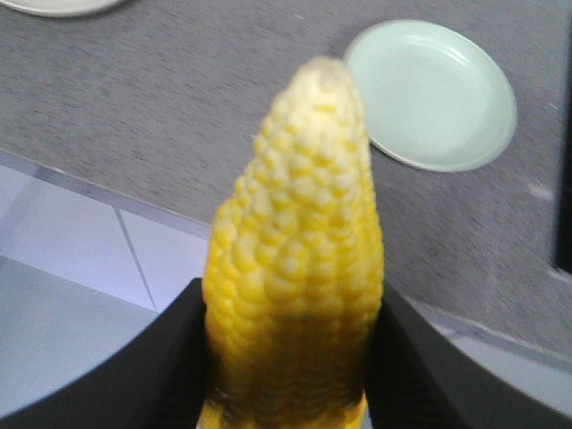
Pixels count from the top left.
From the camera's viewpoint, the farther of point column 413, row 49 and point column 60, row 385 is point column 60, row 385.
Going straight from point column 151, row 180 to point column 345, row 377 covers 37.0 centimeters.
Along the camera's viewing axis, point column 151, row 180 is 44.0 centimeters out.
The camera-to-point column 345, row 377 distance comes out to 10.4 centimeters.
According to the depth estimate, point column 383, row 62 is 52.4 centimeters from the camera.
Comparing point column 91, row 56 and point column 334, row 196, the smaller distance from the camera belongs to point column 334, row 196.
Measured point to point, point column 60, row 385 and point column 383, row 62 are 104.1 centimeters apart.
